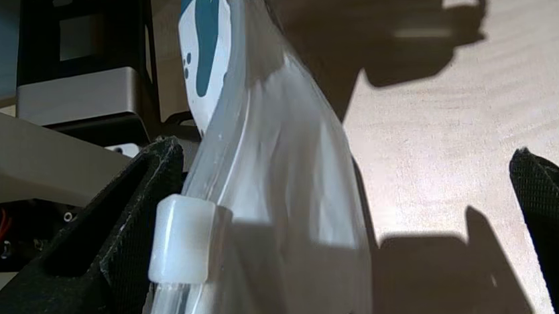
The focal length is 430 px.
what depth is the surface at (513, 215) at 0.216 meters
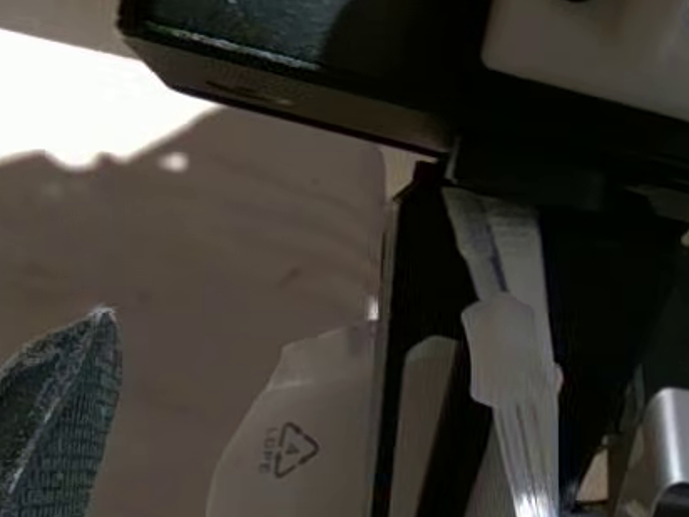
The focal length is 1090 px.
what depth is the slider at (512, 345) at 0.132 meters
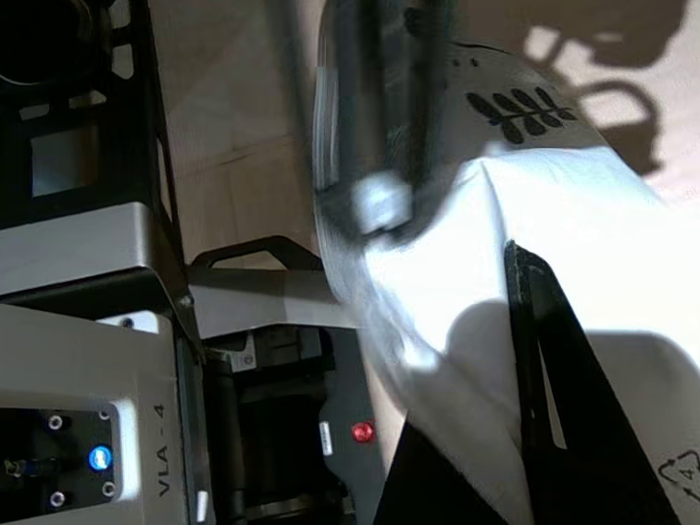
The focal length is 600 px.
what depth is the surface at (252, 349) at 0.863 meters
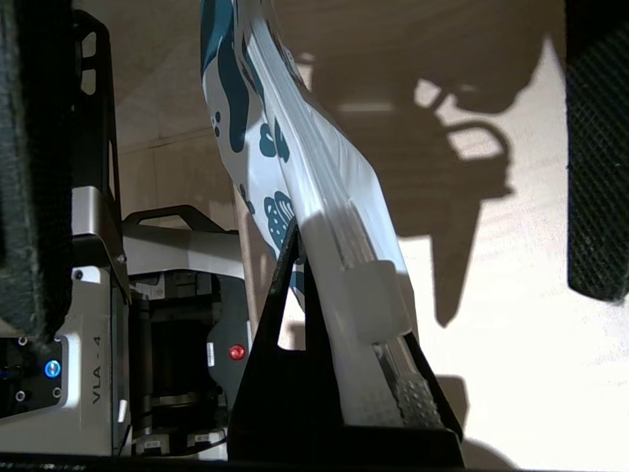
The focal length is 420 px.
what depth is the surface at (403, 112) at 0.265 meters
